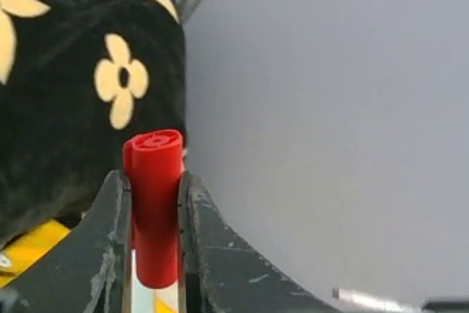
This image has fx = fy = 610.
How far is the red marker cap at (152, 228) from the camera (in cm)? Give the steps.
Physical span ≈ 3.7 cm
Endpoints: (152, 131), (152, 288)
Apparent span = 288 − 131 = 157 px
Distance from the camera = focal length × physical span / apparent span = 610 × 3.7 / 157 = 14.4 cm
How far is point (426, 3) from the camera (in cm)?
82.7
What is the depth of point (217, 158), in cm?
101.9
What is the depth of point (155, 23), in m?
0.824
